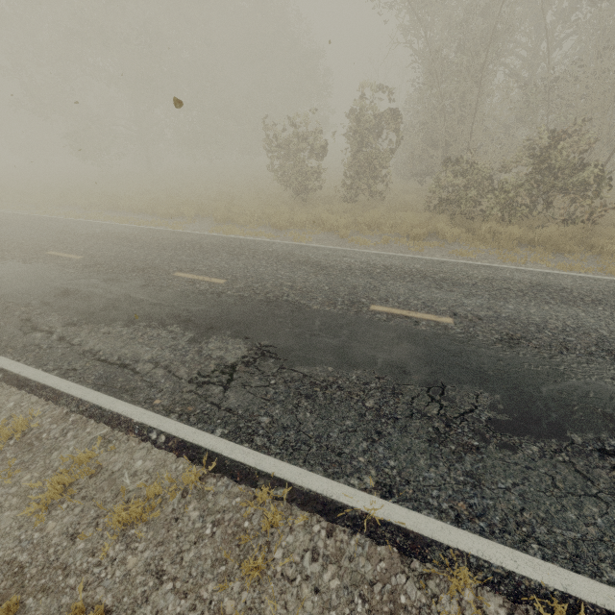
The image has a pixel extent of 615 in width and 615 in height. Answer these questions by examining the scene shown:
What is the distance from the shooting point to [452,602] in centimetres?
247

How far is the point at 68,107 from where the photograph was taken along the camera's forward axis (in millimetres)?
21953

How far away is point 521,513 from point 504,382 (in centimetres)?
179

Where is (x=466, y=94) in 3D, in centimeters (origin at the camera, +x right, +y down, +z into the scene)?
(717, -960, 1387)

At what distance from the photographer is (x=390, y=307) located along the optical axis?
6.11m

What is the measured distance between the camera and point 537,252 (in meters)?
9.34

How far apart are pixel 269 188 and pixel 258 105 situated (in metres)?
13.6

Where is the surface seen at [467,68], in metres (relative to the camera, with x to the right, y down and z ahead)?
(7.06, -10.54, 13.58)

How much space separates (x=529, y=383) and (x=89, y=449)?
5.79 meters

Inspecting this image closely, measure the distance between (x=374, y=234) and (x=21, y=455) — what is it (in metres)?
10.6

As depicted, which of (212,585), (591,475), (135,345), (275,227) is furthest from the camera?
(275,227)

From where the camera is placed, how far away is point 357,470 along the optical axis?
130 inches

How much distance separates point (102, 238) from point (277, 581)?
11578 millimetres

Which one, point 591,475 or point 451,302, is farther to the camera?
point 451,302

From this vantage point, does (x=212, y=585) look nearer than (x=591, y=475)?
Yes

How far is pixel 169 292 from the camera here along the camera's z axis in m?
6.89

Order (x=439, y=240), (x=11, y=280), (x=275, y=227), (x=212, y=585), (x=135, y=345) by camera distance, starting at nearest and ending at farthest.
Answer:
(x=212, y=585), (x=135, y=345), (x=11, y=280), (x=439, y=240), (x=275, y=227)

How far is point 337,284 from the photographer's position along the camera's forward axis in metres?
7.06

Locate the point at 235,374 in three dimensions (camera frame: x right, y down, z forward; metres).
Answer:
(-1.07, 1.00, 4.59)

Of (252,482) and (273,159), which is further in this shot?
(273,159)

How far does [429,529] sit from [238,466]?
78.4 inches

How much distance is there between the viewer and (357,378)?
4.44 m

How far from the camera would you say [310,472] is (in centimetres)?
331
